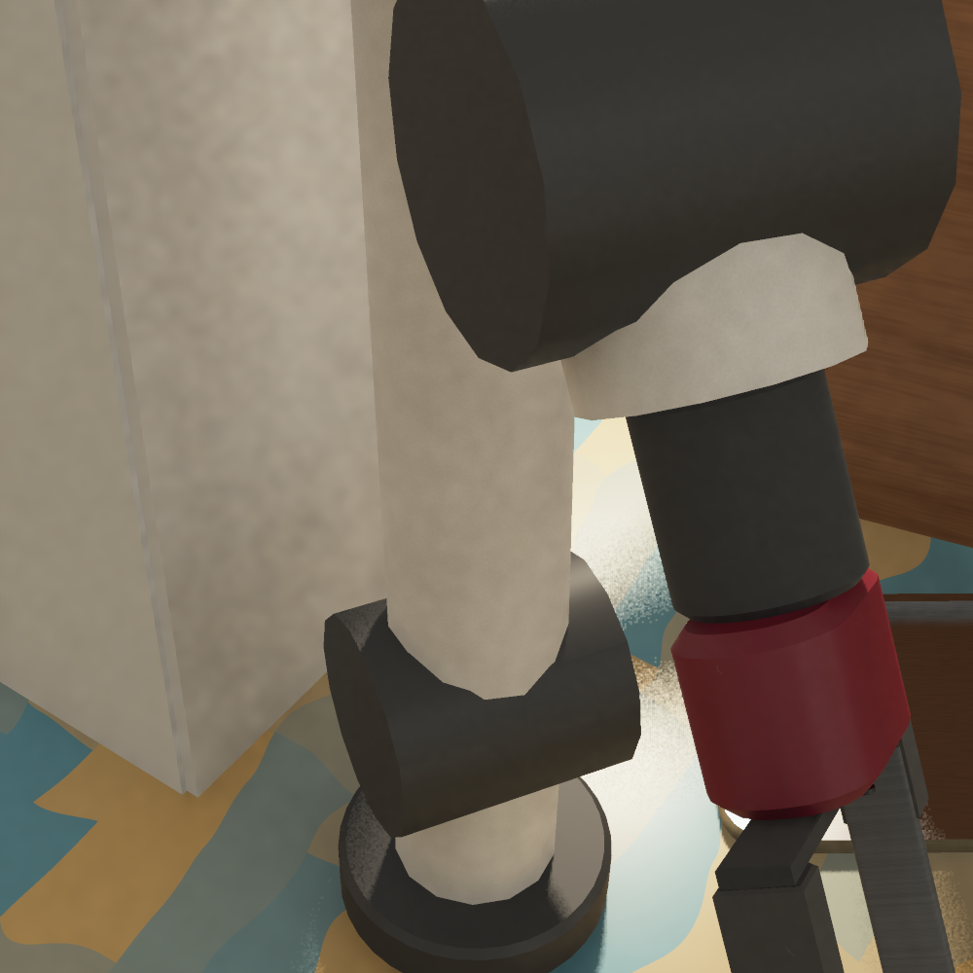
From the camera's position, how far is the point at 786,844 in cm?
43.7

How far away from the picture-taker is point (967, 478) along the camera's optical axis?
105.7cm

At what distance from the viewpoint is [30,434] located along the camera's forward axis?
0.81m

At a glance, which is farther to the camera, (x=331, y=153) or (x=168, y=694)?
(x=168, y=694)

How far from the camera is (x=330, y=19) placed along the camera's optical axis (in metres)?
0.75

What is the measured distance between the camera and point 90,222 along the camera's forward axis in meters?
0.69

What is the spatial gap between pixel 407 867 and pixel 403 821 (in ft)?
0.36

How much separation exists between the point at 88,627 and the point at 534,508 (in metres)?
0.31

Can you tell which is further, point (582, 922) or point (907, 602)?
point (907, 602)

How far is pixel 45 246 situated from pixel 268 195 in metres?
0.10

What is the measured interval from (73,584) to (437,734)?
238mm

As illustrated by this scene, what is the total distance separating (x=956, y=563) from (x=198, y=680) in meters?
0.49

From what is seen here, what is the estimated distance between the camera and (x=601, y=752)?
0.78m

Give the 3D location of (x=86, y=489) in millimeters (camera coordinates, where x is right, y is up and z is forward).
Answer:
(-189, -2, 808)

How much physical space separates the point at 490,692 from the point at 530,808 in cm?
9.2

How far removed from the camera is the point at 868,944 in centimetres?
87.1

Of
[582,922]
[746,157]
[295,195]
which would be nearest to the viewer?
[746,157]

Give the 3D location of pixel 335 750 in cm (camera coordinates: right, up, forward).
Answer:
(-8.5, -14.8, 95.8)

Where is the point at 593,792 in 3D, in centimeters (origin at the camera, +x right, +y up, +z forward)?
(5.6, -16.1, 90.0)

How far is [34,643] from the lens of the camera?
0.94 m

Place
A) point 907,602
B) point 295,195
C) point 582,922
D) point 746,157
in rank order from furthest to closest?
point 907,602 → point 582,922 → point 295,195 → point 746,157

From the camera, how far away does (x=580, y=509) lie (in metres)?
1.11
